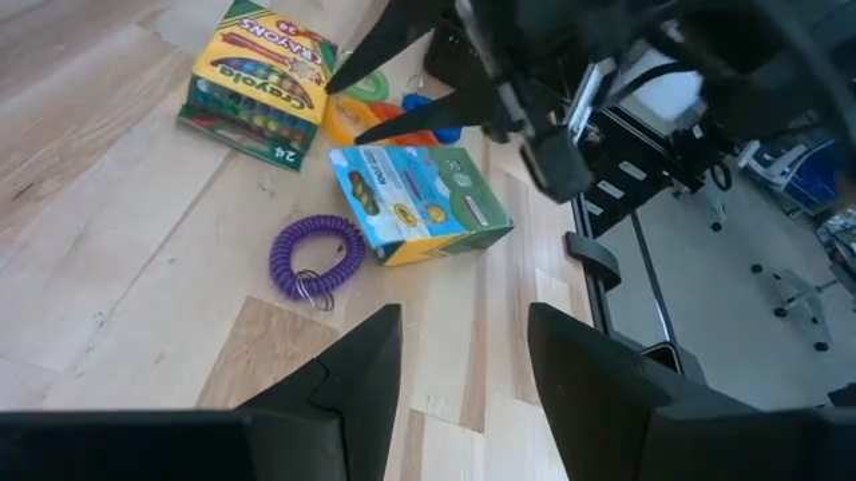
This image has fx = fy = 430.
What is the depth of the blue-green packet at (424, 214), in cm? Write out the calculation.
Physical span ~ 7.4 cm
Edges: (412, 148), (433, 257)
Span in the image = sqrt((433 - 412)**2 + (257 - 148)**2) = 111 px
Depth = focal length * physical span / span in the image = 430 * 7.4 / 111 = 28.7 cm
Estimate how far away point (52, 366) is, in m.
0.148
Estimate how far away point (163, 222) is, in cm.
19.9
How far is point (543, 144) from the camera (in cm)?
20.4
